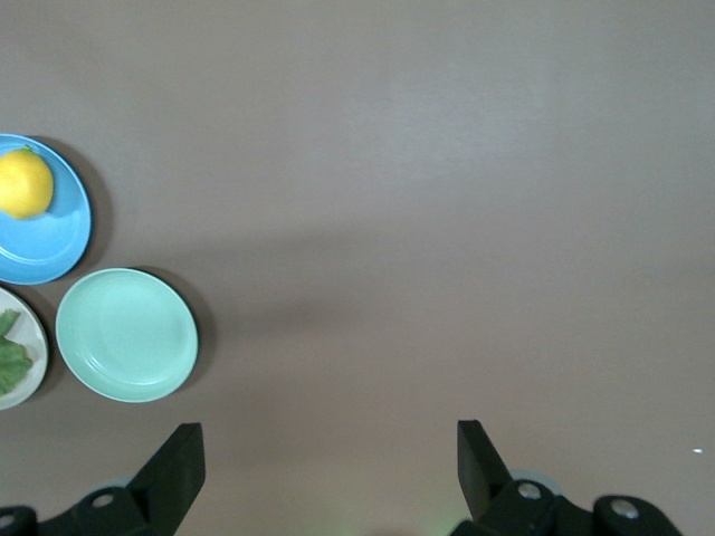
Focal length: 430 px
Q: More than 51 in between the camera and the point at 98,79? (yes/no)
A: no
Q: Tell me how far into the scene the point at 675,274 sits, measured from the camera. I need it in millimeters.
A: Estimated at 585 mm.
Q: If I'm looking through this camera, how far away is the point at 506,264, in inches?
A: It's about 23.1 in away.
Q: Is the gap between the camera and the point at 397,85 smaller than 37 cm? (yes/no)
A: no
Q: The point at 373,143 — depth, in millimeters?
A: About 558 mm from the camera.
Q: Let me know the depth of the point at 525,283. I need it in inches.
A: The point at 525,283 sits about 23.3 in away.
